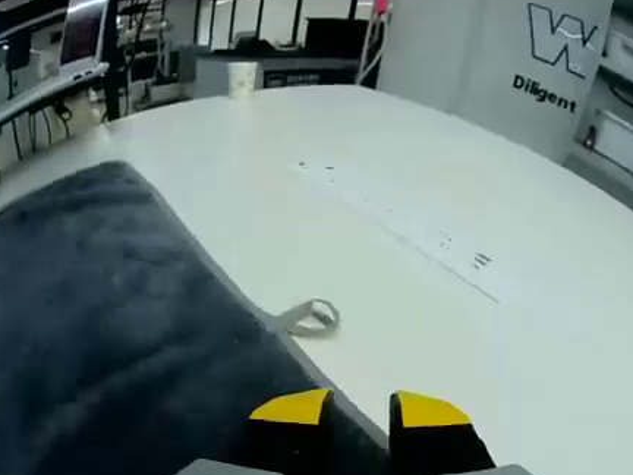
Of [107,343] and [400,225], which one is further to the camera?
[400,225]

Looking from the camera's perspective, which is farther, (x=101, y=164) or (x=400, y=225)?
(x=101, y=164)

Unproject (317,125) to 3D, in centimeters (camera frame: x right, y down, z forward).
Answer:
(-0.2, -19.6, 51.9)

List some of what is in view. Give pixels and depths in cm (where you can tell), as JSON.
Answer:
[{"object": "bare tabletop", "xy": [525, 326], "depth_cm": 18.3}, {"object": "towel", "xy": [56, 311]}]

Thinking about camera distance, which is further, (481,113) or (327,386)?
(481,113)

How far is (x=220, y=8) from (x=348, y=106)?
20.197ft

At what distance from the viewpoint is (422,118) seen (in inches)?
26.72

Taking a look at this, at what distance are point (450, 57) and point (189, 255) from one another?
255.3 cm

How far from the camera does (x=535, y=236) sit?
0.938 ft

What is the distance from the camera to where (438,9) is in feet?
5.998

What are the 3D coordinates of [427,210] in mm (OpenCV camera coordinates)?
(113, -29, 305)

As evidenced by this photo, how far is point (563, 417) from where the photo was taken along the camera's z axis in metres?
0.121

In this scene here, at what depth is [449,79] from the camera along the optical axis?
2091mm

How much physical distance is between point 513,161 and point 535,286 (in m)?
0.392

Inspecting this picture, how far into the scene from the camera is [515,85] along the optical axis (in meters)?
1.772

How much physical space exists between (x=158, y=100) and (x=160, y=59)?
791 millimetres

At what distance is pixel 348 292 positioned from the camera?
0.205m

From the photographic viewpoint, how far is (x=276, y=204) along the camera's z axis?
0.947 feet
